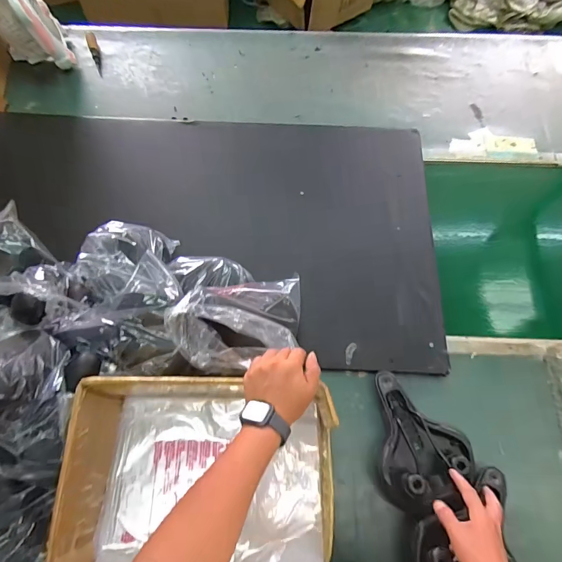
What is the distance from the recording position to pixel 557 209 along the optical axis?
113.7 centimetres

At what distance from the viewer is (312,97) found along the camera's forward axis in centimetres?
118.0

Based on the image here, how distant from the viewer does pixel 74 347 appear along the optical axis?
683mm

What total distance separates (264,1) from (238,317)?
2.35m

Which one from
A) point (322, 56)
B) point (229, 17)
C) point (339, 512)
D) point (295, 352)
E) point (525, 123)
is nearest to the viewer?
point (295, 352)

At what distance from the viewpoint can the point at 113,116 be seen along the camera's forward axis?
106.4 cm

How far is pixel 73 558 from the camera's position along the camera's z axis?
1.840 ft

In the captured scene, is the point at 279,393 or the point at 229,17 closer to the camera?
the point at 279,393

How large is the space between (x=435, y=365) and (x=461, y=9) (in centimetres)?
235.1

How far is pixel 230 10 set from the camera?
220.2 cm

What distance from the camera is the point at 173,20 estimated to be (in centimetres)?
218.8

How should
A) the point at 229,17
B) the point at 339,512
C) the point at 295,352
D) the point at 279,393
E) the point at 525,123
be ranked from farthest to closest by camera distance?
1. the point at 229,17
2. the point at 525,123
3. the point at 339,512
4. the point at 295,352
5. the point at 279,393

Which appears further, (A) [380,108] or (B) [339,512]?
(A) [380,108]

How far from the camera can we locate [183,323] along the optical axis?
650mm

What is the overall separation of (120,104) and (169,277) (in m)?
0.66

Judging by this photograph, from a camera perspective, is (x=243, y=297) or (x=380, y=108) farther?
(x=380, y=108)

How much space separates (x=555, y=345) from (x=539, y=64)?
89.5cm

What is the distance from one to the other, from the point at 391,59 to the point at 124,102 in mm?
824

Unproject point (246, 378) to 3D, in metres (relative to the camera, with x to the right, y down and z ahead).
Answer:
(-0.054, 0.151, 0.590)

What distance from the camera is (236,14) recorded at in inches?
87.28

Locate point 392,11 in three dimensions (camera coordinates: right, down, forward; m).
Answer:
(0.648, -1.570, 2.213)

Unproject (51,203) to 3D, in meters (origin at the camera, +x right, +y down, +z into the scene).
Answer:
(-0.549, -0.185, 0.909)

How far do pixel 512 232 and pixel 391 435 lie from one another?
85.5cm
